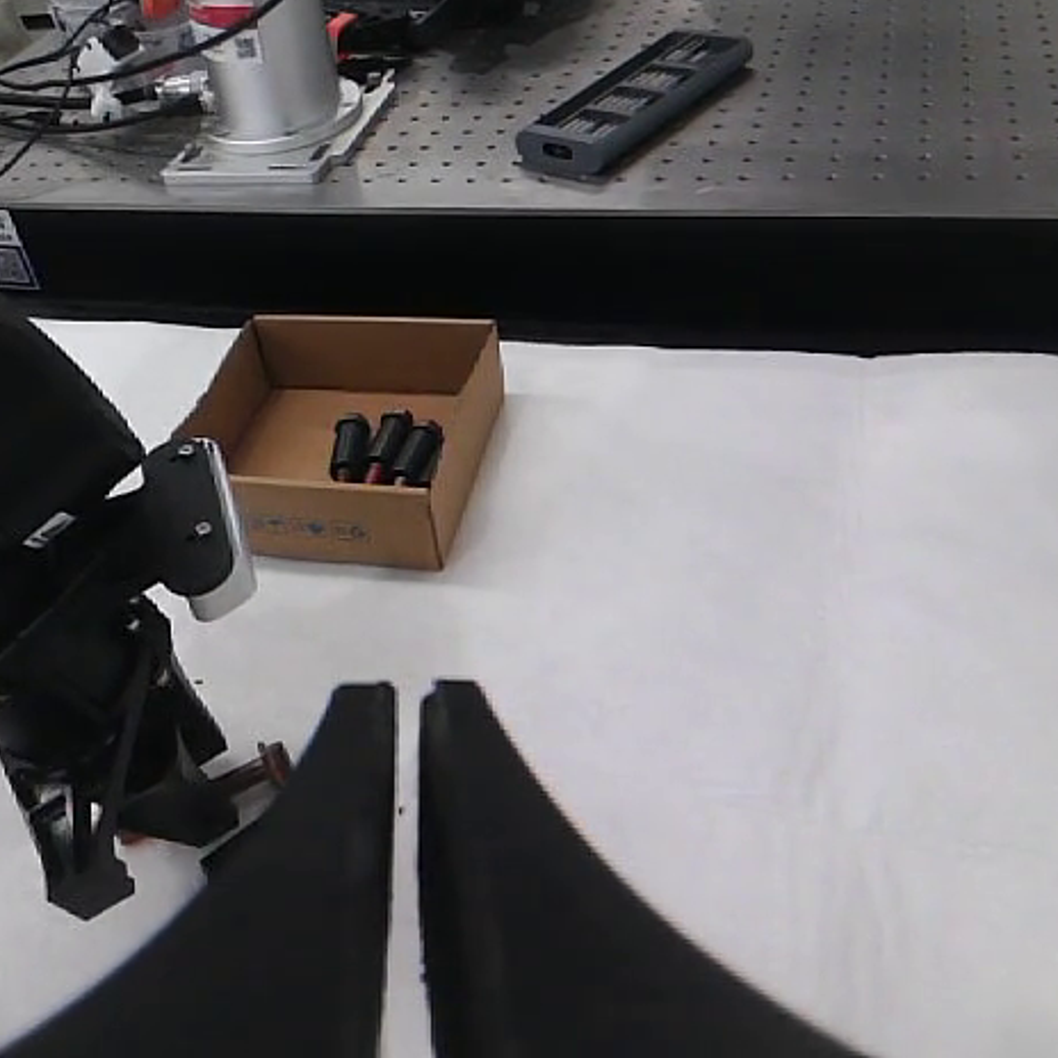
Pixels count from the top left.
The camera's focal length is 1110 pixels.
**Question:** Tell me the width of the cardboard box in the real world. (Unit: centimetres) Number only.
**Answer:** 15.2

